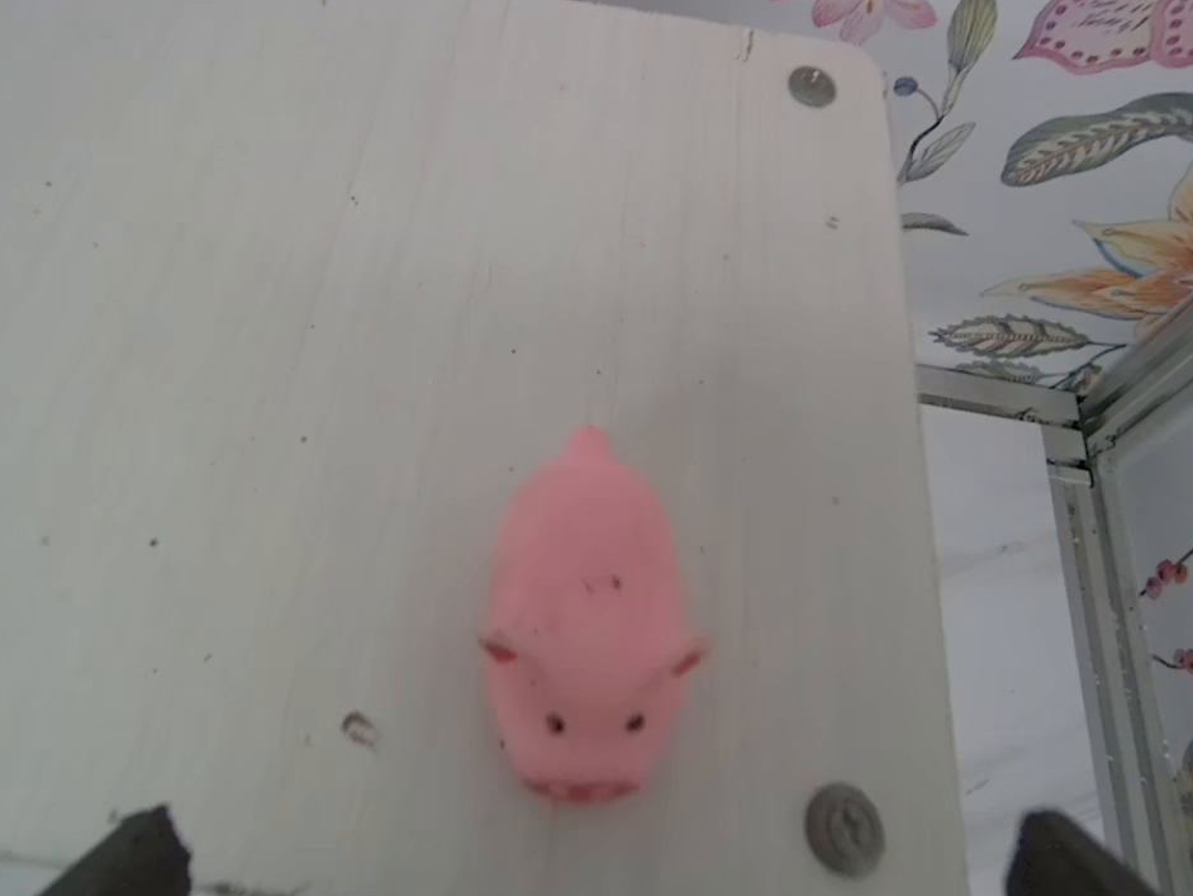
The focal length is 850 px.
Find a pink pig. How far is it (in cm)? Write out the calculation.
Location: (589, 639)
Edge pixels: (483, 647), (682, 588)
Span in pixels = sqrt((682 - 483)^2 + (647 - 588)^2) = 208 px
Real span: about 3.0 cm
Depth = focal length * real span / span in pixels = 850 * 3.0 / 208 = 12.3 cm
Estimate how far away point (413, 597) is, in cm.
14.6
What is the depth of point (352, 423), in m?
0.161
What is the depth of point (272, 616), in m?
0.142
